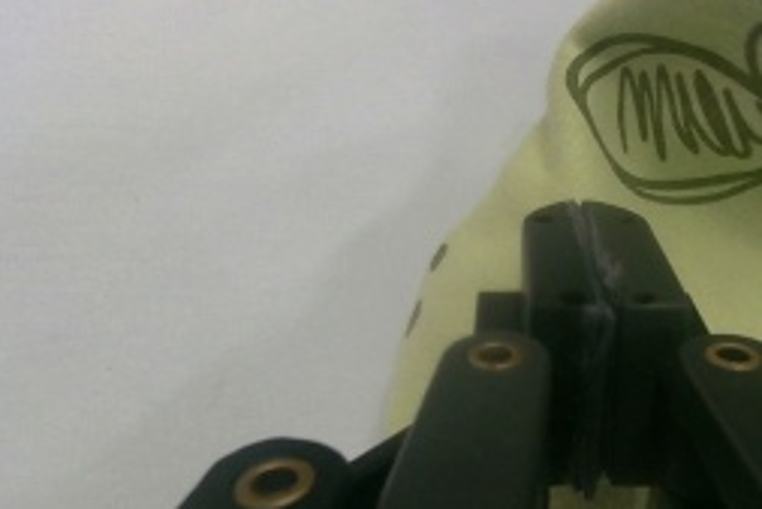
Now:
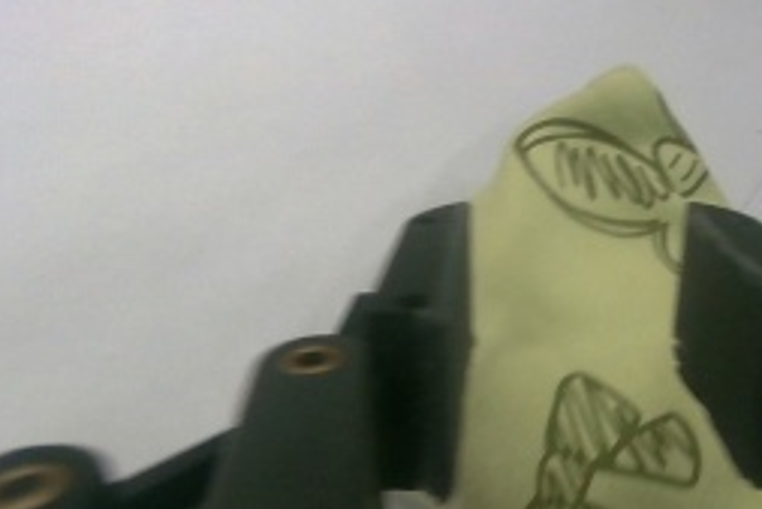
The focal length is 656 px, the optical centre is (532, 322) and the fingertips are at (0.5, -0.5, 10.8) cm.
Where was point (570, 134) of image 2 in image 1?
[634, 52]
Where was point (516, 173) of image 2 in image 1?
[580, 132]
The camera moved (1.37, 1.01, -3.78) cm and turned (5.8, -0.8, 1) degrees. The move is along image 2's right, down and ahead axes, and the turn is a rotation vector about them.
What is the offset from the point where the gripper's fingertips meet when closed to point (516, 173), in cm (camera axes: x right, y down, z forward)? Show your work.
Same point in image 1: (580, 132)
Lens distortion: small
Without the rotation = (580, 132) rotated by (-5.8, 0.8, -1) degrees = (585, 201)
Parallax in x = 585 - 516 = 69 px
Pixels from centre = 585 - 532 = 53 px
Depth = (focal length * move right - pixels from centre * move ahead) / parallax = (656 * 1.37 - 53 * (-3.78)) / 69 = (898.72 - (-200.34)) / 69 = 1099.06 / 69 = 15.9 cm
Right of the camera = (x - centre x) * depth / focal length = (516 - 532) * 15.9 / 656 = -0.4 cm
Down from the camera = (y - centre y) * depth / focal length = (173 - 322) * 15.9 / 656 = -3.6 cm
Offset = (right, down, depth) - fingertips = (-0.4, -3.6, 15.9) - (0.5, -0.5, 10.8) = (-0.9, -3.1, 5.1) cm
Between the fingers? no
